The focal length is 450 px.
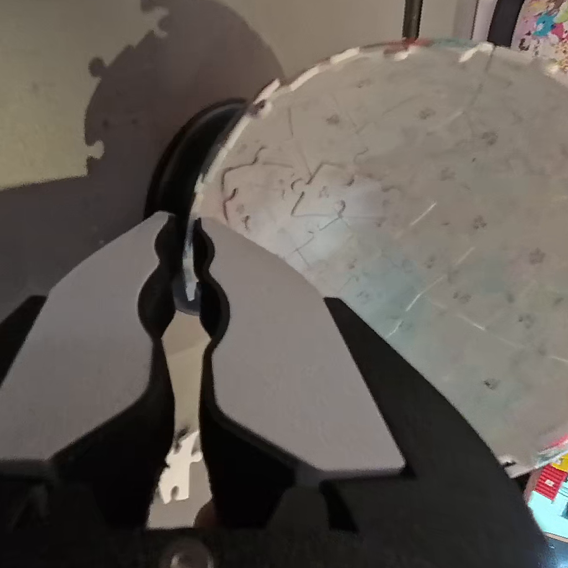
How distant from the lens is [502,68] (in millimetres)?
128

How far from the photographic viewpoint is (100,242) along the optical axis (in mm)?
138

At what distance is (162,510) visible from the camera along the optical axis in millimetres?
219

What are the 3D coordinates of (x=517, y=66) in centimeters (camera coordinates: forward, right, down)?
(12.5, 5.7, -5.6)

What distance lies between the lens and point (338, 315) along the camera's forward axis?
95 mm

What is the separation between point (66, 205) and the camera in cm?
12.4

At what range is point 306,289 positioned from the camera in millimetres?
101

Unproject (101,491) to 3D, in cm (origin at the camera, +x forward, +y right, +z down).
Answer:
(6.7, -2.9, 3.2)

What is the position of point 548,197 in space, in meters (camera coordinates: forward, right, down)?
(0.152, 0.076, -0.027)

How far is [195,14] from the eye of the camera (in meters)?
0.140

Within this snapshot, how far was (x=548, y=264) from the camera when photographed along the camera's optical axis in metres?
0.157

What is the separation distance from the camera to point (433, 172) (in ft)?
0.578

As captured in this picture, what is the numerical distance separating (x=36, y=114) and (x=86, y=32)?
27mm
